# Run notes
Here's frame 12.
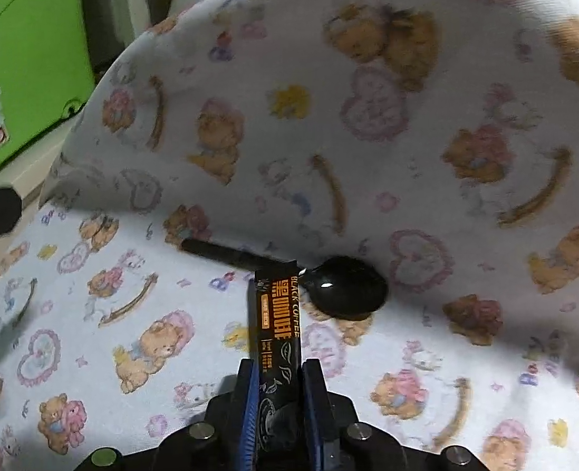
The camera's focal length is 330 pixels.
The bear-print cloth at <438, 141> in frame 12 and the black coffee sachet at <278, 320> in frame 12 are 10 centimeters apart.
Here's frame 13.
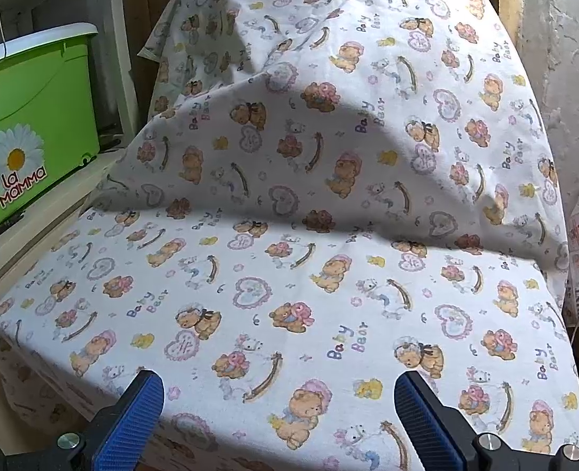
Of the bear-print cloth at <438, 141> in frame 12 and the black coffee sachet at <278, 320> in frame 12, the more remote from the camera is the black coffee sachet.
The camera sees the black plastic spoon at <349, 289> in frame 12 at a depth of 15 centimeters.
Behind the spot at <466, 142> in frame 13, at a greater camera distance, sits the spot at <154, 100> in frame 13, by 21 centimeters.
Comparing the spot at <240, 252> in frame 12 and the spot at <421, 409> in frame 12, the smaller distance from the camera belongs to the spot at <421, 409> in frame 12.
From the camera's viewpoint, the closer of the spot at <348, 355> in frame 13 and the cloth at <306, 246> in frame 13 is the spot at <348, 355> in frame 13.
